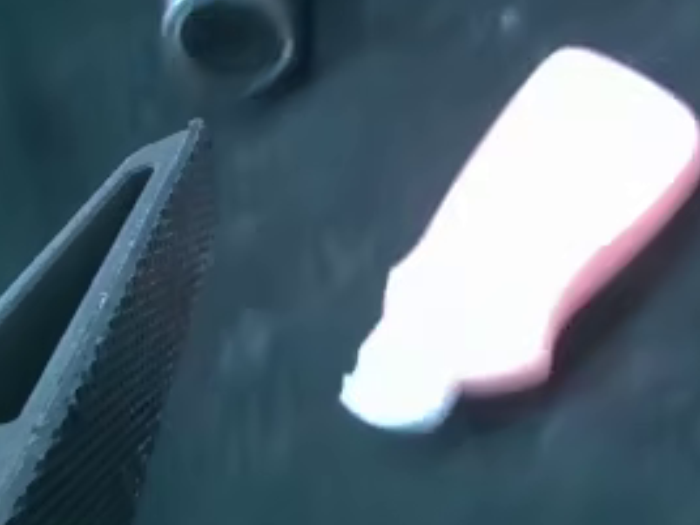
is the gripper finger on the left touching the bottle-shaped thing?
no, not touching it
depth from camera for the bottle at (531, 270)
Report lengths in cm.
22.3 cm.
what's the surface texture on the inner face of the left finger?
fine ridges
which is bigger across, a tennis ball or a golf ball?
a tennis ball
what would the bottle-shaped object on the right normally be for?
Bottles like that normally hold and dispense a liquid or sauce.
